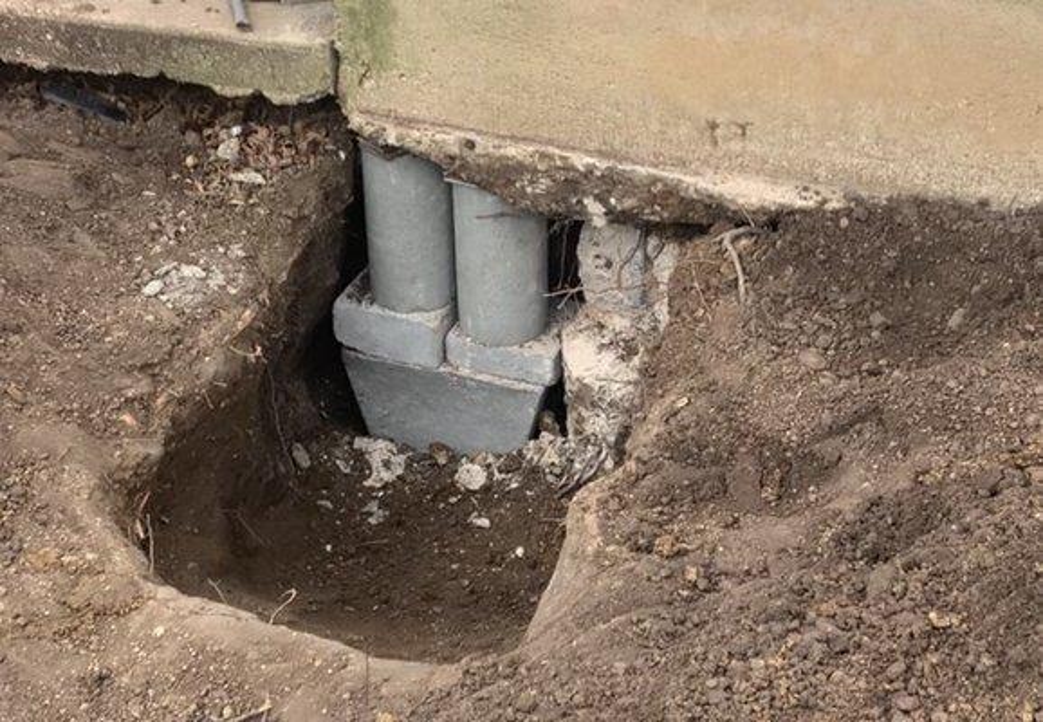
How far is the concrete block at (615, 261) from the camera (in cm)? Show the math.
Opposite edges: (611, 223), (611, 310)
True span ≈ 28.5 cm
Span in the image = 310 − 223 = 87 px
Focal length ≈ 1220 px
Distance from the camera = focal length × true span ÷ span in the image = 1220 × 28.5 ÷ 87 = 399.7 cm
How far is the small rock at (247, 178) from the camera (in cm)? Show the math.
Opposite edges: (228, 175), (266, 181)
True span ≈ 12.6 cm
Span in the image = √((266 − 228)² + (181 − 175)²) = 38 px
Distance from the camera = focal length × true span ÷ span in the image = 1220 × 12.6 ÷ 38 = 404.5 cm
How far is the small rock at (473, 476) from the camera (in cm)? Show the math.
Opposite edges: (454, 476), (488, 476)
True span ≈ 12.7 cm
Span in the image = 488 − 454 = 34 px
Distance from the camera = focal length × true span ÷ span in the image = 1220 × 12.7 ÷ 34 = 455.7 cm
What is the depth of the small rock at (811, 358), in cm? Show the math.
Opposite edges: (797, 359), (827, 359)
True span ≈ 8.1 cm
Span in the image = 827 − 797 = 30 px
Distance from the camera = focal length × true span ÷ span in the image = 1220 × 8.1 ÷ 30 = 329.4 cm
